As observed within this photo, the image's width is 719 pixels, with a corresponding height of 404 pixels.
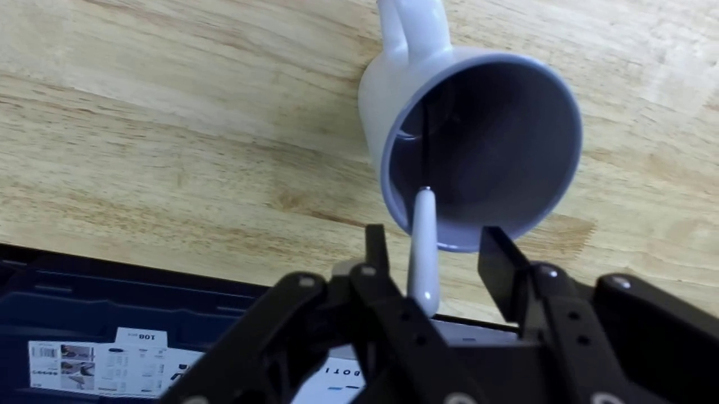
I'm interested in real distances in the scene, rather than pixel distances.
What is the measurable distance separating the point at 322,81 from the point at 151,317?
1.573 ft

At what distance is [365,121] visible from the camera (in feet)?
0.73

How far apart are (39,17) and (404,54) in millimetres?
204

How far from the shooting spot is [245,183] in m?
0.29

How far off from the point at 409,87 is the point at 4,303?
637 mm

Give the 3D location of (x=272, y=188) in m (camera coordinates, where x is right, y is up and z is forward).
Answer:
(-0.063, 0.011, 0.294)

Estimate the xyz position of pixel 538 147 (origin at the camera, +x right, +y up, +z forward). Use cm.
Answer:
(8.1, 2.6, 19.0)

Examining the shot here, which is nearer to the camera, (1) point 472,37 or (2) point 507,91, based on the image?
(2) point 507,91

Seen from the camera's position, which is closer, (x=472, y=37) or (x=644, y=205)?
(x=472, y=37)

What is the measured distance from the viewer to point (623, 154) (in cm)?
32.3

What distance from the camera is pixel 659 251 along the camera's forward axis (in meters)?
0.38

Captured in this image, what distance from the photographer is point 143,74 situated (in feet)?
0.82

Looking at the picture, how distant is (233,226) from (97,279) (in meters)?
0.40

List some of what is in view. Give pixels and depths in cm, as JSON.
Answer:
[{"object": "spoon", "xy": [424, 246], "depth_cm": 15.8}]

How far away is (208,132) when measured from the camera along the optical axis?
10.62 inches

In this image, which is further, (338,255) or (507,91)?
(338,255)

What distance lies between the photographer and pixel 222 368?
86 mm

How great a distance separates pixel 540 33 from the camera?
0.27m
